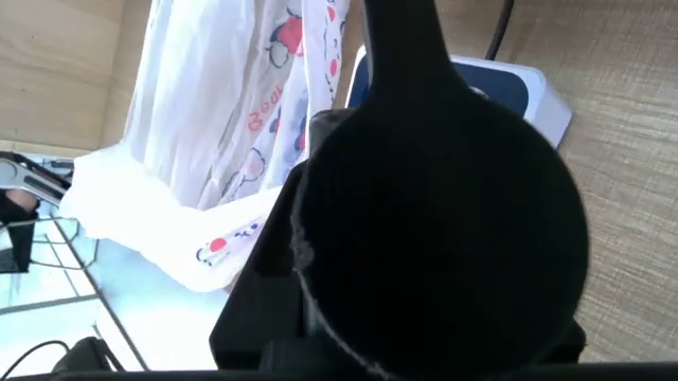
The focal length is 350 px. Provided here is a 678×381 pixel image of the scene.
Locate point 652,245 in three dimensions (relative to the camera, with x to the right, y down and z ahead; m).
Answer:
(0.134, 0.025, 0.145)

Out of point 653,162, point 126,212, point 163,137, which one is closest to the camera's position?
point 653,162

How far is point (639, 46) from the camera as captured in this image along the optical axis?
0.16 m

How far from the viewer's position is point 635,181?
0.15 metres

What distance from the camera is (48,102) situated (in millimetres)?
542

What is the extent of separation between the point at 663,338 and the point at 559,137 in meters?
0.09

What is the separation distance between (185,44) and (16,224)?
2557mm

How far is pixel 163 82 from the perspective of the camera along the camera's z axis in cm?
30.5

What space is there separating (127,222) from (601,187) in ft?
0.95

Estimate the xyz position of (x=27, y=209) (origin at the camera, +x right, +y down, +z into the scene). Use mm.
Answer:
(-1871, 132, 2058)

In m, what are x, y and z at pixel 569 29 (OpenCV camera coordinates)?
(0.118, -0.081, 0.174)

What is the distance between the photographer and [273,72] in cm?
31.2

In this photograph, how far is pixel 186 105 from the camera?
0.32m

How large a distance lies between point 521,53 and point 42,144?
69.0 cm

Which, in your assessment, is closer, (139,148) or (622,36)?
(622,36)

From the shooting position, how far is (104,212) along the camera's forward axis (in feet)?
0.82

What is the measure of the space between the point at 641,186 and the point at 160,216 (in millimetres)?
275

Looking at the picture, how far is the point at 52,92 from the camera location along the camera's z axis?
1.774ft

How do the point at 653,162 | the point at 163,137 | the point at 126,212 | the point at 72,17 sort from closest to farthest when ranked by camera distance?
the point at 653,162
the point at 126,212
the point at 163,137
the point at 72,17

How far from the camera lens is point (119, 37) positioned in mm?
559

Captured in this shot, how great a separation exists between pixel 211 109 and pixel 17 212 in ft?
7.99

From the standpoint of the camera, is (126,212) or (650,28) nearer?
(650,28)
